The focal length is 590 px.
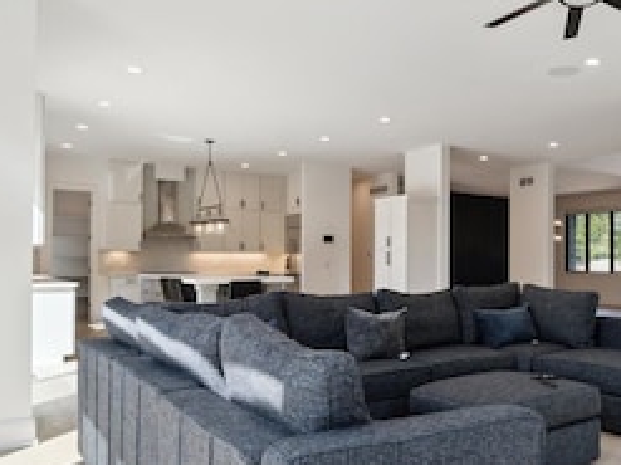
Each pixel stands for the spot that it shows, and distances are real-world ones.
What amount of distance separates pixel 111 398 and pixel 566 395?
84.2 inches

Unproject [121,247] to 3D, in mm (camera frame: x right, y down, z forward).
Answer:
(-2777, 303, 10746)

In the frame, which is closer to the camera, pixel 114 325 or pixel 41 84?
pixel 114 325

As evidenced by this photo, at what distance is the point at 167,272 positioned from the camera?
11213 millimetres

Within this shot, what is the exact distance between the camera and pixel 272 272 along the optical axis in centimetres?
1162

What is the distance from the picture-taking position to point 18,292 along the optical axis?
394 centimetres

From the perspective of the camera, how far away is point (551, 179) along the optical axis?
9.28 m

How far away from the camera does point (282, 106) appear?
6.95 metres

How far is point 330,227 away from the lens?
10581mm

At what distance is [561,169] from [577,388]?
28.0ft

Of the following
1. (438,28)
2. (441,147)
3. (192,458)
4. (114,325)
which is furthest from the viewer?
(441,147)

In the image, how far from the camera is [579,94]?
221 inches

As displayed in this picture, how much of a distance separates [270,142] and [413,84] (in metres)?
3.54

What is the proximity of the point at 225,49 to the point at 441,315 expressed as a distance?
279 cm

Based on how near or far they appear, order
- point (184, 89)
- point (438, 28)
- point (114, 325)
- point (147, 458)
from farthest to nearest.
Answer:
point (184, 89)
point (438, 28)
point (114, 325)
point (147, 458)

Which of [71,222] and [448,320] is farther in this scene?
[71,222]

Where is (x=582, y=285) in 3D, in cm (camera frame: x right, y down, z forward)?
(620, 119, 1217)

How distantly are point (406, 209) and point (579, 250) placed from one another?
20.4 ft

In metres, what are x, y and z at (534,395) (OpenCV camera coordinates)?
(1.15, 0.84, 2.76)

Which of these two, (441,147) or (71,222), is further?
(71,222)

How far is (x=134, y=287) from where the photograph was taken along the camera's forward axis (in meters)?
10.5

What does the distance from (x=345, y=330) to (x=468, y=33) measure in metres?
2.39

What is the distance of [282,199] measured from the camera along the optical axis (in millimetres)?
11858
